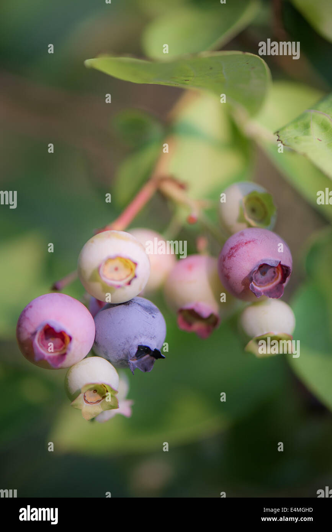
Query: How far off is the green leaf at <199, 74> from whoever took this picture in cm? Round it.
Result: 12 cm
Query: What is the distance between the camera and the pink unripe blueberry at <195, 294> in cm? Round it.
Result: 12 cm
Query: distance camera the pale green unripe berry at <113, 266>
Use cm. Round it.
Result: 11 cm
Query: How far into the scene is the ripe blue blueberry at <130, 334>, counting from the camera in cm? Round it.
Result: 11 cm
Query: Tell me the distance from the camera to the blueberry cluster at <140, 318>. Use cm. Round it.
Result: 11 cm
